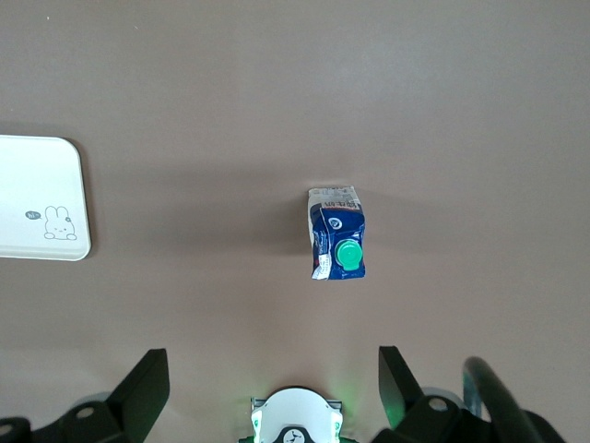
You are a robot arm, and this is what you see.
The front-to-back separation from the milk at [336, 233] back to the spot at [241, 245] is 21 centimeters.
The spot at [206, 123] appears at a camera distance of 58 centimeters.
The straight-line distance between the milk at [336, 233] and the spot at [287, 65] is 29 centimeters.
